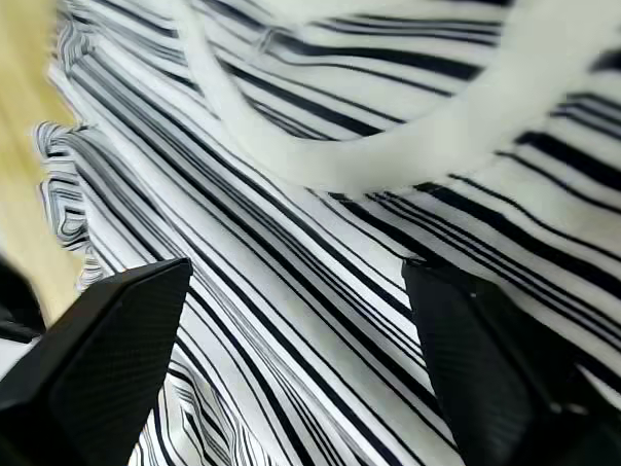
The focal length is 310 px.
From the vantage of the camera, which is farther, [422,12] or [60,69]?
[60,69]

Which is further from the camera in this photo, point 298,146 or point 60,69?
point 60,69

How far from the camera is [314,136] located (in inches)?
4.32

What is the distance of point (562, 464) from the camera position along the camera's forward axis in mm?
44

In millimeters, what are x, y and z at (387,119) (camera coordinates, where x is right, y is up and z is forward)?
(22, 32, 92)

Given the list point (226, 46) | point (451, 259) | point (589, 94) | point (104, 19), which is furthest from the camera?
point (104, 19)

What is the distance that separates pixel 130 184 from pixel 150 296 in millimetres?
132

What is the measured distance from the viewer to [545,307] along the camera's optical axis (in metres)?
0.073

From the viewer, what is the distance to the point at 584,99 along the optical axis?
0.064 m

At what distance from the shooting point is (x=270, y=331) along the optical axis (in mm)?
132

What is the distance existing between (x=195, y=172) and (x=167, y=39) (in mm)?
62

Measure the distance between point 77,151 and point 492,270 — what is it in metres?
0.264

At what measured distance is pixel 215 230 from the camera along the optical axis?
149mm

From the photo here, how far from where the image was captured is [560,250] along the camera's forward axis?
0.232ft

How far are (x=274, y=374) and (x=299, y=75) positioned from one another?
11.9 centimetres

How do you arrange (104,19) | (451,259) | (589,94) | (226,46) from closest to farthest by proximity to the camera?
(589,94), (451,259), (226,46), (104,19)

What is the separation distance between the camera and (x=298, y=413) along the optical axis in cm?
12.6

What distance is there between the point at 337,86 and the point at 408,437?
0.116 meters

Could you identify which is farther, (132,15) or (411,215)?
(132,15)

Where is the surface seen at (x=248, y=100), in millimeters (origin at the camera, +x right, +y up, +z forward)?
(-25, 52, 126)

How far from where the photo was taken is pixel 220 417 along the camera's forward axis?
0.533 ft

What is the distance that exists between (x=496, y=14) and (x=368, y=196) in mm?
52

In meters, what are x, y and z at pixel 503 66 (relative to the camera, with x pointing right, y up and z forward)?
(0.043, 0.037, 0.072)
